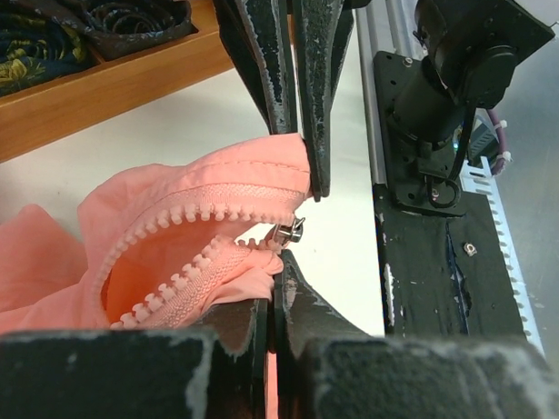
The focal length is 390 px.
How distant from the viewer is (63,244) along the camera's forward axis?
0.217 meters

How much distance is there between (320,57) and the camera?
104 mm

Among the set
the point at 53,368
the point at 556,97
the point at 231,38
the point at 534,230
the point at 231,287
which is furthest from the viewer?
the point at 556,97

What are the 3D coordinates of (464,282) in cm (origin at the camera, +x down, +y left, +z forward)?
(5.7, -14.6, 30.9)

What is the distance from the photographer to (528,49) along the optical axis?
0.271 m

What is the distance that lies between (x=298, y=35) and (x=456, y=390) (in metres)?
0.094

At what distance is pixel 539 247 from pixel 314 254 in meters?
0.215

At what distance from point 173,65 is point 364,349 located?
12.48 inches

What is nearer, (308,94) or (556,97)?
(308,94)

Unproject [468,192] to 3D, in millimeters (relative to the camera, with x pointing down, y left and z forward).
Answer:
(-16, -175, 361)

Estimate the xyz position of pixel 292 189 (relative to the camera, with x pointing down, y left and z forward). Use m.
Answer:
(-0.006, -0.004, 0.109)

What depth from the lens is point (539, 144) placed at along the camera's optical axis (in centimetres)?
42.8

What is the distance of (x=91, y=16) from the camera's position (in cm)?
26.7

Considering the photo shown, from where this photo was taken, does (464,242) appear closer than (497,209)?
Yes

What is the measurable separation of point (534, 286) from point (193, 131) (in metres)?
0.311

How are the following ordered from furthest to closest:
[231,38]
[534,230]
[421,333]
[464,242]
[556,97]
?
[556,97] → [534,230] → [464,242] → [421,333] → [231,38]

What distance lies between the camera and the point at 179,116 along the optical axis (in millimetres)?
325

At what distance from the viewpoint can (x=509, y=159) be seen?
39.7 centimetres

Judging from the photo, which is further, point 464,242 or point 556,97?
point 556,97

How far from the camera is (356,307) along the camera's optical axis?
281 mm

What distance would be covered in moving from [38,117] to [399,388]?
291 millimetres

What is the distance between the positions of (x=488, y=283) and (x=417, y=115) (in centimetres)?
15.2

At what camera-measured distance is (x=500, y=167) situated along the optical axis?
391 mm
